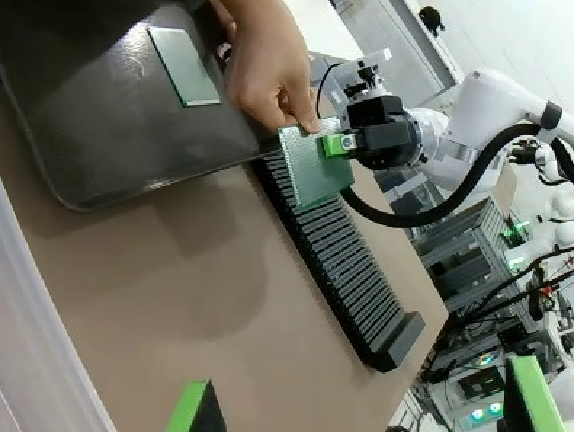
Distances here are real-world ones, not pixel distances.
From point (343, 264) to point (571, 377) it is 50.0 cm.
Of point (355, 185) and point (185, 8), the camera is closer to point (185, 8).
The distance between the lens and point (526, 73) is 369.6 cm.
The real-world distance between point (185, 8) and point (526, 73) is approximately 365.2 cm.
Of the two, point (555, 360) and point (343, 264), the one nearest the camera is point (343, 264).
